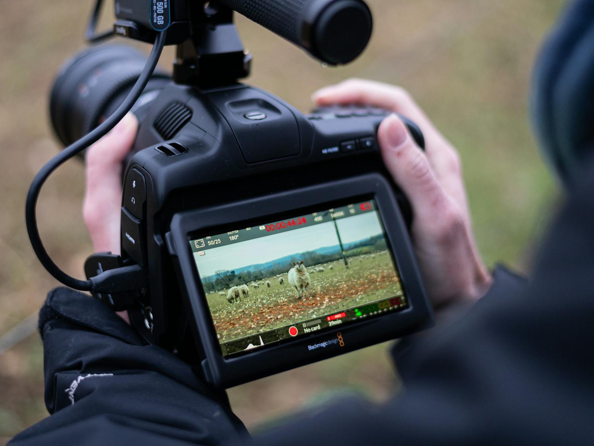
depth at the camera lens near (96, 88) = 0.602 meters
